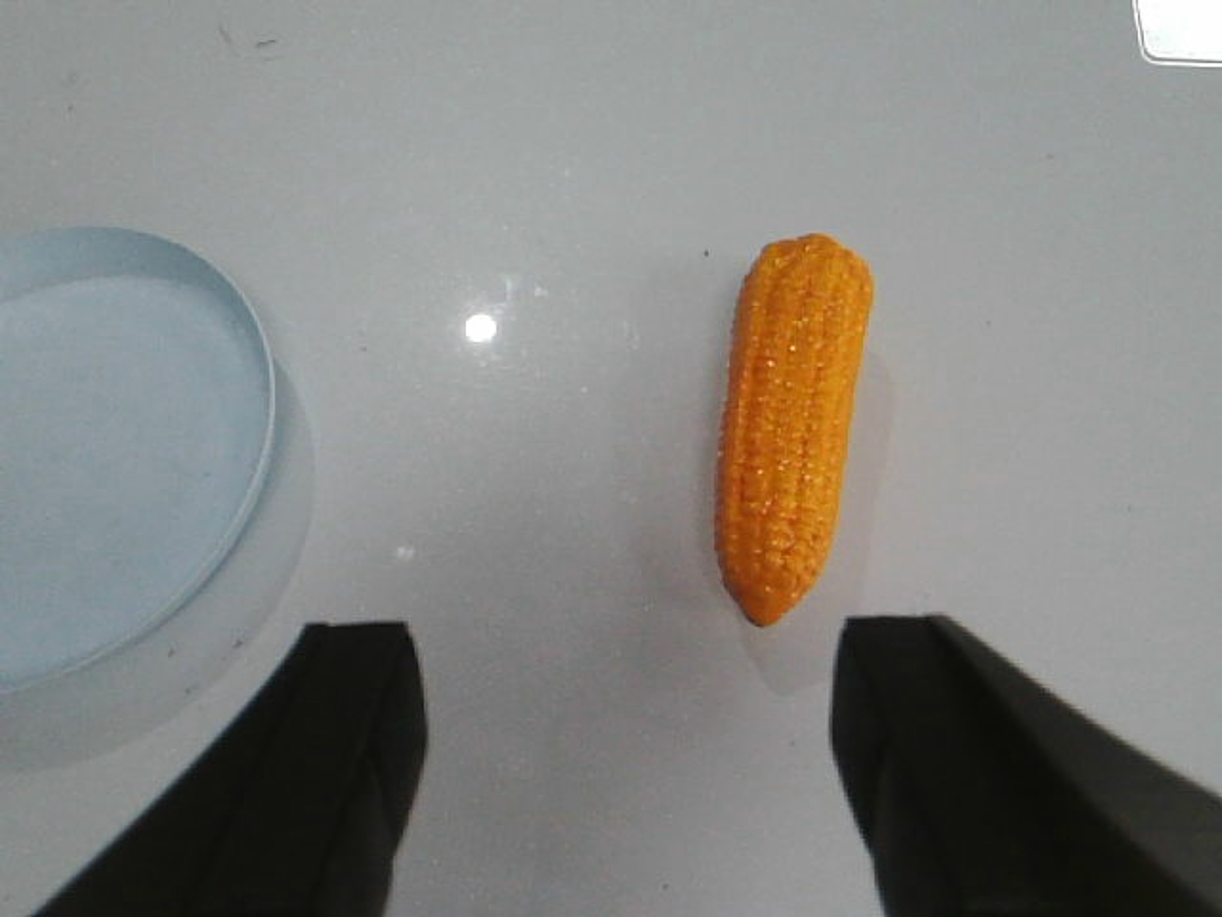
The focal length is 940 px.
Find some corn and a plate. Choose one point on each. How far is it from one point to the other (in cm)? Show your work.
Corn: pixel (808, 291), depth: about 31.6 cm
Plate: pixel (138, 383), depth: about 36.9 cm
Offset across the image: about 25.1 cm
Depth offset = 36.9 - 31.6 = 5.3 cm
Distance = sqrt(offset across the image^2 + depth offset^2) = sqrt(25.1^2 + 5.3^2) = 25.7 cm
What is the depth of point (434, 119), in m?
0.41
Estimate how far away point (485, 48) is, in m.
0.43
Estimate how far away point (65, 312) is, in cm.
38.5
